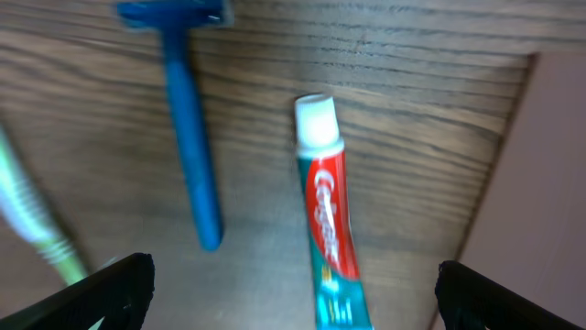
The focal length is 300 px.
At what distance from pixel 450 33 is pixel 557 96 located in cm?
4.8

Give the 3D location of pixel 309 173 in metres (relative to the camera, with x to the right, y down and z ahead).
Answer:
(0.006, 0.003, 0.127)

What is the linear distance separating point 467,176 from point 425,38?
0.07 metres

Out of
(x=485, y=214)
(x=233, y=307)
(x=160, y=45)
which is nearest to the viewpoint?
(x=160, y=45)

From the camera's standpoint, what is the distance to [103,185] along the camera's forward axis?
147 mm

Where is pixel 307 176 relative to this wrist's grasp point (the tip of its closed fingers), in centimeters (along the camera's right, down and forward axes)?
(0.7, -2.9, 3.3)

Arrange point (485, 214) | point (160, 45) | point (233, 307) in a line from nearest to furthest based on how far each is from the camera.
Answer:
point (160, 45) → point (485, 214) → point (233, 307)

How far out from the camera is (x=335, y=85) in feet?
0.44

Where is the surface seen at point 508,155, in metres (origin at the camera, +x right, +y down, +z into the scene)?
(0.099, -0.005, 0.136)

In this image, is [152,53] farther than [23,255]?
No

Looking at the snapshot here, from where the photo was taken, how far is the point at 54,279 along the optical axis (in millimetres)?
165

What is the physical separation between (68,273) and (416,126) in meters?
0.19

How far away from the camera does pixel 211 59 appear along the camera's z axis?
12.8 centimetres

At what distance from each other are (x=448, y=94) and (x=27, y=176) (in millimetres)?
205

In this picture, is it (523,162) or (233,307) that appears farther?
(233,307)

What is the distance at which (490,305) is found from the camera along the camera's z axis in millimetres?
70

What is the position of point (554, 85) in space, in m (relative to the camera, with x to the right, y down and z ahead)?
(0.104, -0.032, 0.118)

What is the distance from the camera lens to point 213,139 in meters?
0.14

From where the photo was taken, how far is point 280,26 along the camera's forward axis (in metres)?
0.12

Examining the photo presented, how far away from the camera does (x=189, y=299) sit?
0.570 feet

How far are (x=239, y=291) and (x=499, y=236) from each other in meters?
0.14

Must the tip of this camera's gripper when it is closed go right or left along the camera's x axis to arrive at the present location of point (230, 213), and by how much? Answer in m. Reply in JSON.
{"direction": "left", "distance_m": 0.032}

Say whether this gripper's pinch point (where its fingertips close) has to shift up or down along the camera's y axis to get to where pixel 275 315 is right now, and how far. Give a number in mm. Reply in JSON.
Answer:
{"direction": "down", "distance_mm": 58}

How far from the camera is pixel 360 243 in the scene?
0.16 m

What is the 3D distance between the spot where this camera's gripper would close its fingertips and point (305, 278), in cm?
8.2

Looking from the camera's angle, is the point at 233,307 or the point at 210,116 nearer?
the point at 210,116
